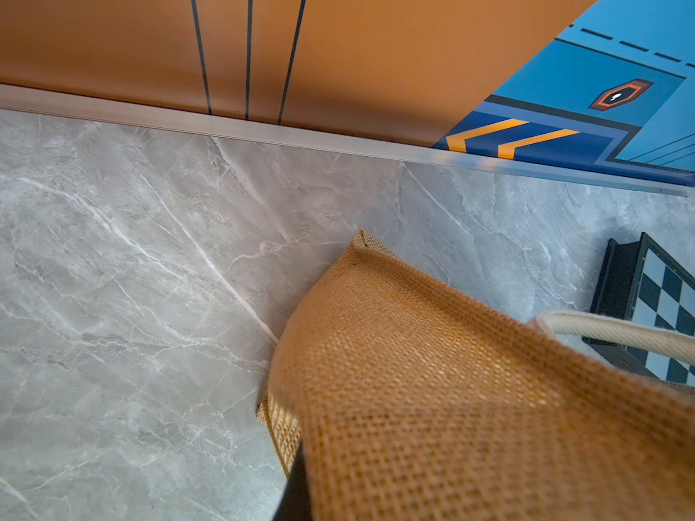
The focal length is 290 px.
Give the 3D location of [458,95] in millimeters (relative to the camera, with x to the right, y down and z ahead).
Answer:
(109, -154, 295)

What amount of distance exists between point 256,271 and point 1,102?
0.245 m

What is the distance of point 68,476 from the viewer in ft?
0.676

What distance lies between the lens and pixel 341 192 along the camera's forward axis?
1.023 feet

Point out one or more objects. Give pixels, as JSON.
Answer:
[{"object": "black-and-grey checkerboard", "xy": [678, 315]}]

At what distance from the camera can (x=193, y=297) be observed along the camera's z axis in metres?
0.250

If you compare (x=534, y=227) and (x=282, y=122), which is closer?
(x=282, y=122)

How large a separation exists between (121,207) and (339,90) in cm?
22.1

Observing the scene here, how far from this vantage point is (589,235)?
0.432m

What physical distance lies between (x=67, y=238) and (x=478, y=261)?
0.409 metres

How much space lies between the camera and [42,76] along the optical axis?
235 mm

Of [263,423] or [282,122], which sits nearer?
[263,423]

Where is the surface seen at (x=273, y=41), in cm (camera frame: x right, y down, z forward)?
(-5.8, -16.0, 22.1)

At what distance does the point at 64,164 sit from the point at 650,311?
2.140 feet

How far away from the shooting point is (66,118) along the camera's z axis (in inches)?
9.27

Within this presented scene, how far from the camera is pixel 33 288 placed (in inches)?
8.38

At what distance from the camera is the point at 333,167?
12.31 inches

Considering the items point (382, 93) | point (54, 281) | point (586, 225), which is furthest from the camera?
point (586, 225)
